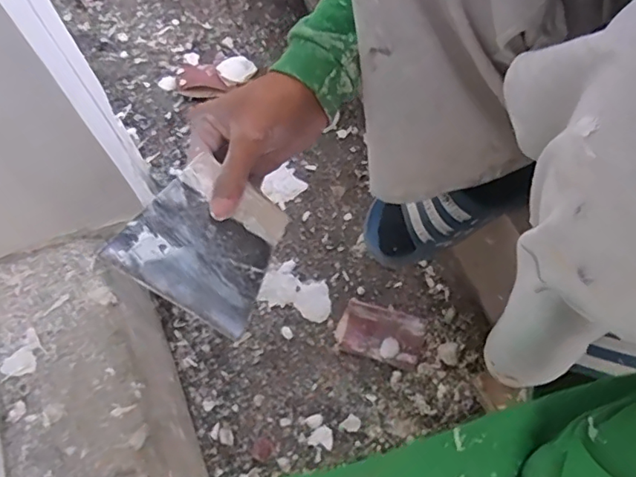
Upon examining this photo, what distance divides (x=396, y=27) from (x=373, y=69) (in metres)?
0.042

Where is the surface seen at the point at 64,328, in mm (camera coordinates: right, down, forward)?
(-293, 103, 638)

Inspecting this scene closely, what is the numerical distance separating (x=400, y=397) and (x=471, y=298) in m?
0.184

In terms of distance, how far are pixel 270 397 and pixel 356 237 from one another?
0.931 ft

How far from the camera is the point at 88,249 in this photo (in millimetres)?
686

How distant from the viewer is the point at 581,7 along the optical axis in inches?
13.32

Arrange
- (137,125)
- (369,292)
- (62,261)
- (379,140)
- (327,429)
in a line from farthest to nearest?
(137,125), (369,292), (327,429), (62,261), (379,140)

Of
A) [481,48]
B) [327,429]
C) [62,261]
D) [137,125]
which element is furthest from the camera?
[137,125]

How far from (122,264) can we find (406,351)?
0.537 m

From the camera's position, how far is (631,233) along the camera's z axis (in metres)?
0.153

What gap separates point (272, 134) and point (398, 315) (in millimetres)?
482

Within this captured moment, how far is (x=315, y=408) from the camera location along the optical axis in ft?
2.523

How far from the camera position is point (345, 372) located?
2.604 feet

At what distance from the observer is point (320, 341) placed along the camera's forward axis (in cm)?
82.1

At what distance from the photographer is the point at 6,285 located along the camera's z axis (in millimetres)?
659

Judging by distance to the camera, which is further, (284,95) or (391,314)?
(391,314)

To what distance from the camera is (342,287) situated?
85.6 cm

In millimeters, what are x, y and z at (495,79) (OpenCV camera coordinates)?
(125, -113, 374)

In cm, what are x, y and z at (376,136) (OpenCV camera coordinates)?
(4.9, -8.5, 44.7)

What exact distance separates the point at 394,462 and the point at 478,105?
0.895ft

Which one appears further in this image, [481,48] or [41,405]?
[41,405]

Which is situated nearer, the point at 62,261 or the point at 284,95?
the point at 284,95

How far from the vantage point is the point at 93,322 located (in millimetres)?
639
